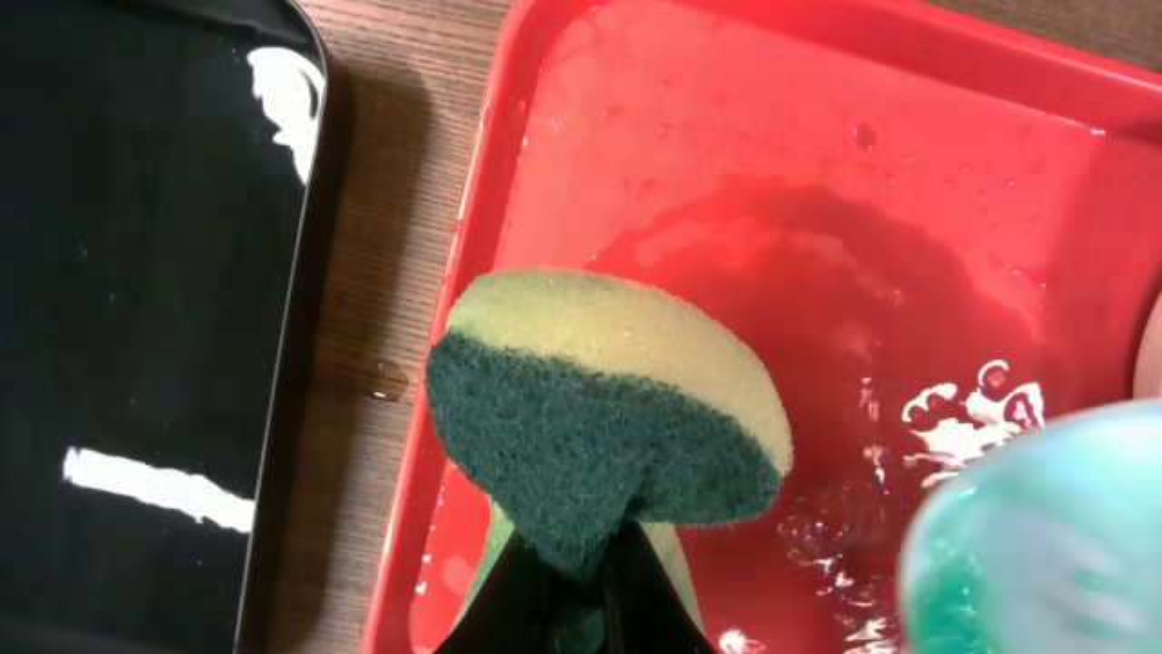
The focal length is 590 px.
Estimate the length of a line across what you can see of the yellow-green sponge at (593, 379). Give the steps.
Real size ≈ 3.5 cm
Opposite edges: (552, 272), (649, 523)
Size in pixels = √((649 - 552)² + (523 - 272)²) = 269 px
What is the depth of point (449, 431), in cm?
7.3
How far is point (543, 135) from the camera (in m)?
0.199
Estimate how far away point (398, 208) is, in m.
0.202
